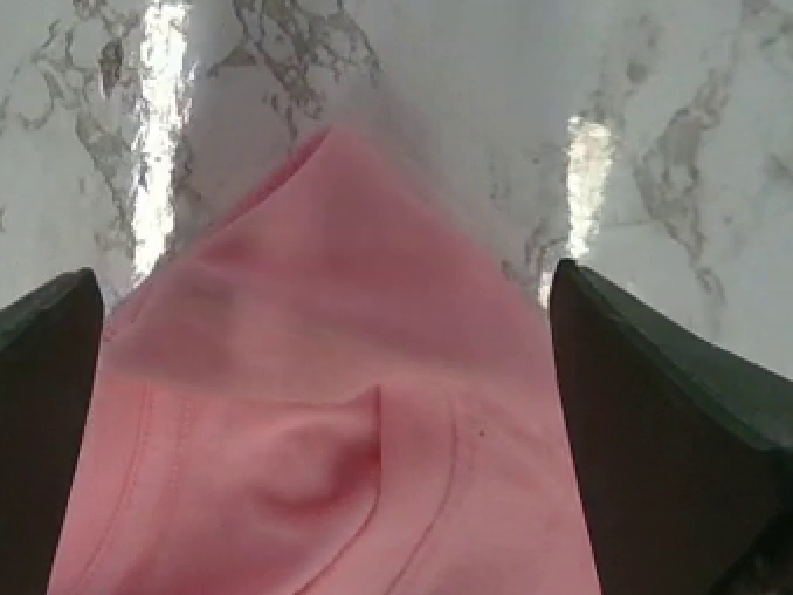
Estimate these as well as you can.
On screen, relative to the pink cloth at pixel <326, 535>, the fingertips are higher.
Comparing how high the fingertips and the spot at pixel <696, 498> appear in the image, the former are higher.
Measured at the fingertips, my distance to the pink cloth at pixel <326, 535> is 0.066 meters.
